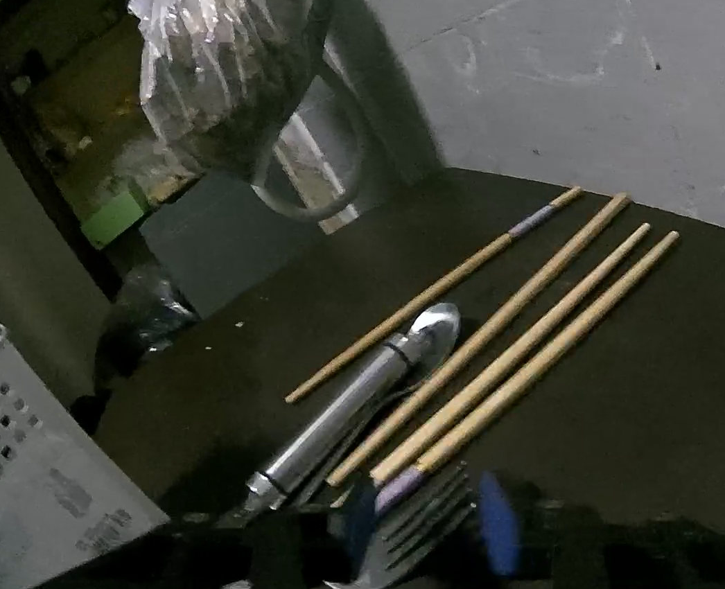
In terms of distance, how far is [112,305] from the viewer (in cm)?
190.0

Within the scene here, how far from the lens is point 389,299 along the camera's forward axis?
1.132 feet

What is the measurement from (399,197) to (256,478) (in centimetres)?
40.1

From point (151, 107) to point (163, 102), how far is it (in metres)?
0.016

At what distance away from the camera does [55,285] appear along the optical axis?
1.811 meters

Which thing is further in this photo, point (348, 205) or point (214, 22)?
point (348, 205)

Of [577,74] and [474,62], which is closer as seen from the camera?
[577,74]

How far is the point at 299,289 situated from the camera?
0.471m

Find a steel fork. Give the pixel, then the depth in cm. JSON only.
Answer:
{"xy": [421, 517], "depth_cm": 17.2}

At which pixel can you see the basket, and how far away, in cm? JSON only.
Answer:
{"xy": [5, 470], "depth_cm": 17.6}

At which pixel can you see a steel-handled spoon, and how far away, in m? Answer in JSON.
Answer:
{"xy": [351, 401], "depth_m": 0.236}

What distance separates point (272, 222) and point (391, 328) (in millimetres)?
929

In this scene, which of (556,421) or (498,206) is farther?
(498,206)

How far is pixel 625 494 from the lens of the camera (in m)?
0.132

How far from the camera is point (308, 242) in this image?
1222mm

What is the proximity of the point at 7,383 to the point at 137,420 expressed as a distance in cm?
26.7

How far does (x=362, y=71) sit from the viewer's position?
2.101ft

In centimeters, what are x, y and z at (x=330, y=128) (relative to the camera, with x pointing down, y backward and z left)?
(-24.8, -74.1, 5.2)

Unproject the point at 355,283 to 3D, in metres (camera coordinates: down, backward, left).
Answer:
(-0.008, -0.404, 0.005)

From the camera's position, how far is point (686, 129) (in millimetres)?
206
